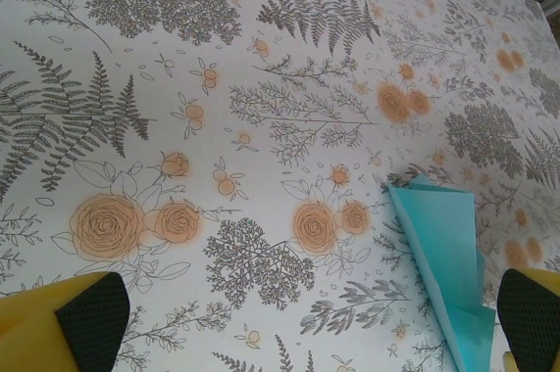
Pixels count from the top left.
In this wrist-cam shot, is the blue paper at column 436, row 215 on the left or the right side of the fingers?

Right!

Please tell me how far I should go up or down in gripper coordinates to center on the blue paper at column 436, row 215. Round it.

5 inches down.

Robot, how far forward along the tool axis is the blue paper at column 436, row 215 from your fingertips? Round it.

About 8 inches.

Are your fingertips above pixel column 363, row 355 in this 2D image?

Yes.

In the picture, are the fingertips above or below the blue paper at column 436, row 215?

Below.

